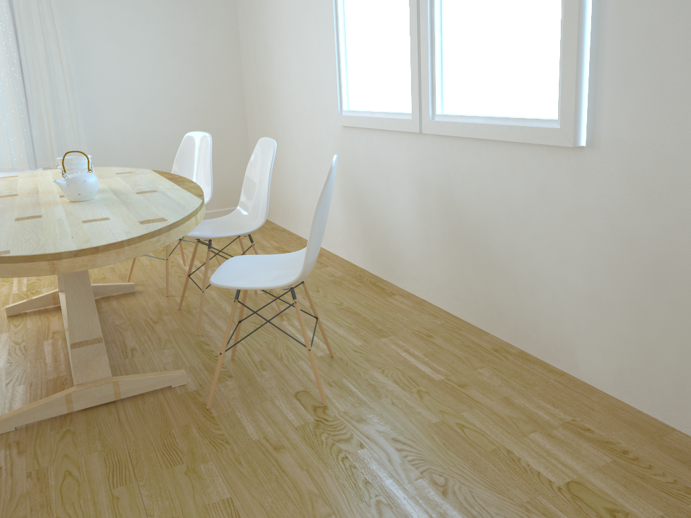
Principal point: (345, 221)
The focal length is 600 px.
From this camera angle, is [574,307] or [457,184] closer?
[574,307]

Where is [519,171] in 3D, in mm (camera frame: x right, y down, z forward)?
(709, -202, 2428)

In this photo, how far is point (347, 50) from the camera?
141 inches

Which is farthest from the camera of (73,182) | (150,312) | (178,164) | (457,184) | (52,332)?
(178,164)

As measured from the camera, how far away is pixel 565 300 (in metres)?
2.31

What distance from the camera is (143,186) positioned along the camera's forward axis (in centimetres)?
283

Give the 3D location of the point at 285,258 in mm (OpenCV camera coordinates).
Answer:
(-246, 154, 2465)

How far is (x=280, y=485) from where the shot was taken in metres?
1.79

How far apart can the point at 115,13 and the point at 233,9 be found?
980mm

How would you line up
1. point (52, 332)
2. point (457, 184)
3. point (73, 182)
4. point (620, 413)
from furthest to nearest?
point (52, 332), point (457, 184), point (73, 182), point (620, 413)

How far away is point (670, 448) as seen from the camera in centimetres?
186

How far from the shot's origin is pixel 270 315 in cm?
310

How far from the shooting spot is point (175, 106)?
509 cm

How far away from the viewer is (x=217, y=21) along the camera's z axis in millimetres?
5123

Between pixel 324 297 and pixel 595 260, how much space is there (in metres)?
1.58

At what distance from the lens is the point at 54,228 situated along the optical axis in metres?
2.04

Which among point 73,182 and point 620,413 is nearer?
point 620,413

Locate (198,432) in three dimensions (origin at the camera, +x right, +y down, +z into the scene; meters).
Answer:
(-0.51, 0.74, 2.08)

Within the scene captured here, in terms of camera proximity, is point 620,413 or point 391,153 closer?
point 620,413

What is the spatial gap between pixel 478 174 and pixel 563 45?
0.72m

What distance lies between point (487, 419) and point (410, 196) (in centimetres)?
138

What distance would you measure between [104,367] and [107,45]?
3.30 metres

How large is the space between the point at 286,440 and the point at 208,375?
613 millimetres
